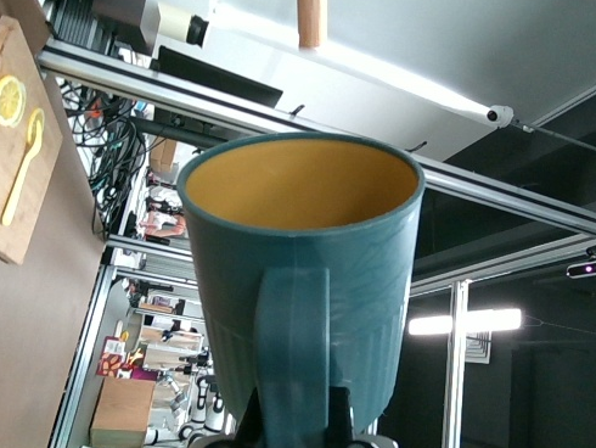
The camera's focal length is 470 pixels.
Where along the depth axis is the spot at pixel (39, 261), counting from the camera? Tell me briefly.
Estimated at 987 mm.
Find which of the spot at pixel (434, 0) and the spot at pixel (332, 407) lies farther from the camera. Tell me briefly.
Looks like the spot at pixel (434, 0).
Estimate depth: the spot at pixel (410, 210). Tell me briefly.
It's about 125 mm away.
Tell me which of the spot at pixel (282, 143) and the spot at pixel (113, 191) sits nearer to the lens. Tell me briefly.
Looks like the spot at pixel (282, 143).
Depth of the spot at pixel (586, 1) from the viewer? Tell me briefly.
I'd estimate 2643 mm.
